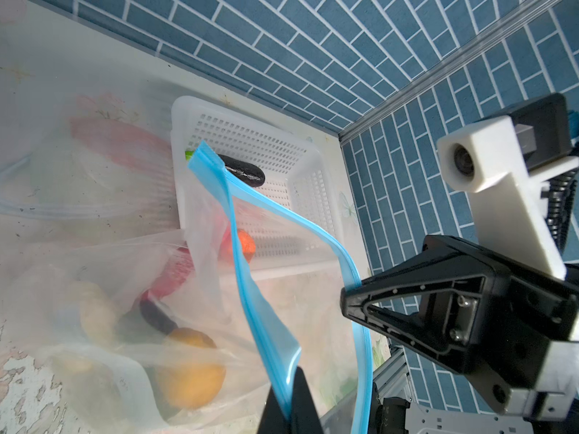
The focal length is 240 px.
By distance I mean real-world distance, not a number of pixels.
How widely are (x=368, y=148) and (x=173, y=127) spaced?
0.71 metres

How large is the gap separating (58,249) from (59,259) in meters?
0.01

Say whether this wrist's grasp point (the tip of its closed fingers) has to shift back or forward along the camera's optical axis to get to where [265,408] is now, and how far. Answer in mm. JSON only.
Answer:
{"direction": "back", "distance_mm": 22}

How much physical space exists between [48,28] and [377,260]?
3.002 ft

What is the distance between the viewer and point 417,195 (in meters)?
0.78

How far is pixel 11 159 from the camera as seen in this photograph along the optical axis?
0.30 meters

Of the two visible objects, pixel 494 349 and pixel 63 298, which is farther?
pixel 63 298

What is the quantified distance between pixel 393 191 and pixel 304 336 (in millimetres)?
547

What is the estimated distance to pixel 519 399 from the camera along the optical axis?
0.11m

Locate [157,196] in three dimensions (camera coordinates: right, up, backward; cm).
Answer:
(-21.7, 3.0, -40.0)

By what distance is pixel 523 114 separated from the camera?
0.12 meters

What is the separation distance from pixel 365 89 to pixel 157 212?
0.67 metres

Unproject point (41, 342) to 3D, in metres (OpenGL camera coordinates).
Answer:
(-0.282, -0.132, -0.262)

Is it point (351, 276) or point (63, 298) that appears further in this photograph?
point (63, 298)

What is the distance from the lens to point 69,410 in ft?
0.85

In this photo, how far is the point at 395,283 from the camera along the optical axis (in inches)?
5.49

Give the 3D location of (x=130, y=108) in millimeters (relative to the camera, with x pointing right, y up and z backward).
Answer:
(-265, 167, -417)

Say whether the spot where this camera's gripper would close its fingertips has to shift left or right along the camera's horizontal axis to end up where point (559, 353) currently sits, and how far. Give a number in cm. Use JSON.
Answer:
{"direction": "right", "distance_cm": 11.9}

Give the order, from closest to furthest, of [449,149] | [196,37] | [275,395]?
[275,395], [449,149], [196,37]

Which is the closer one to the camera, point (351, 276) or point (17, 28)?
point (351, 276)

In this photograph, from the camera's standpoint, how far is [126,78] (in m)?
0.43

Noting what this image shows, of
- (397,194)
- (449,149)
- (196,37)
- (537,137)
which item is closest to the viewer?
(537,137)

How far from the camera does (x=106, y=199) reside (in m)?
0.35

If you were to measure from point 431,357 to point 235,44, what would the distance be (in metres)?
0.60

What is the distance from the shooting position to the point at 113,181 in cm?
36.4

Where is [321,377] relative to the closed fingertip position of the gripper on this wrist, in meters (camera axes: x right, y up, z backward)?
(0.074, -0.275, -0.427)

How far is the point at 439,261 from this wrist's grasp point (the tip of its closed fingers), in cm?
11.5
